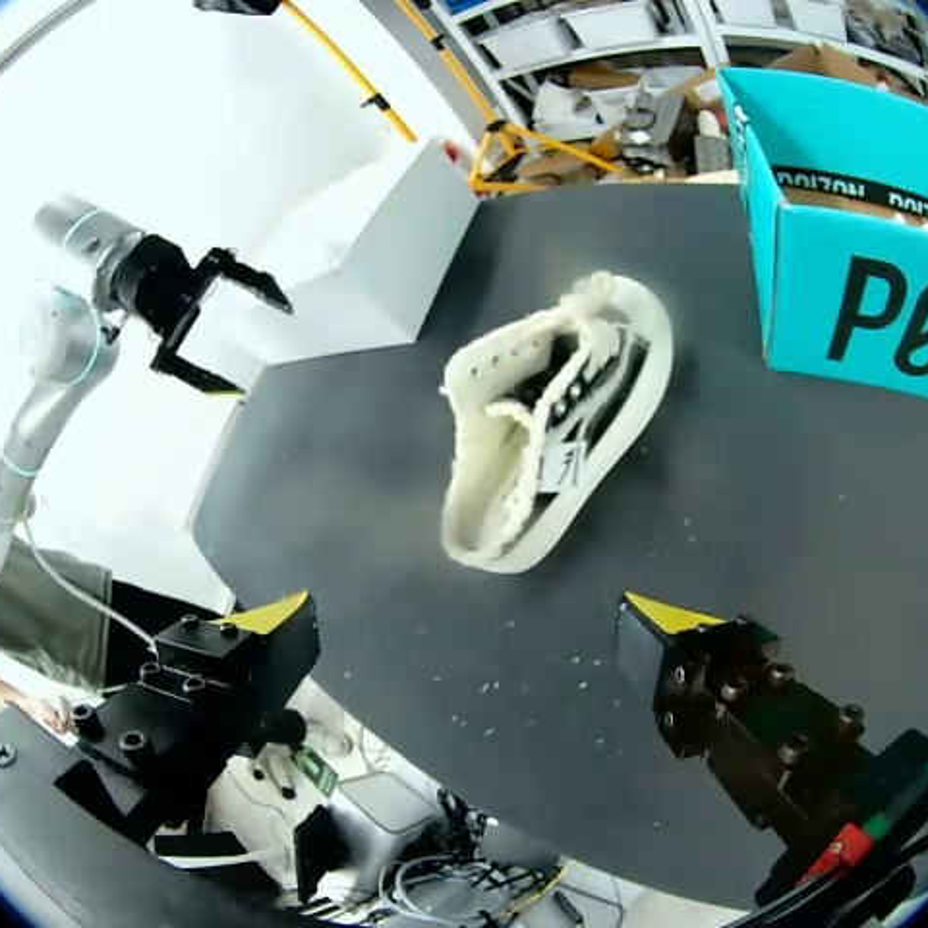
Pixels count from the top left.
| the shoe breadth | 14.1 cm |
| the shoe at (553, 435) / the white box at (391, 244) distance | 32.8 cm |
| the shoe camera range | 24.8 cm |
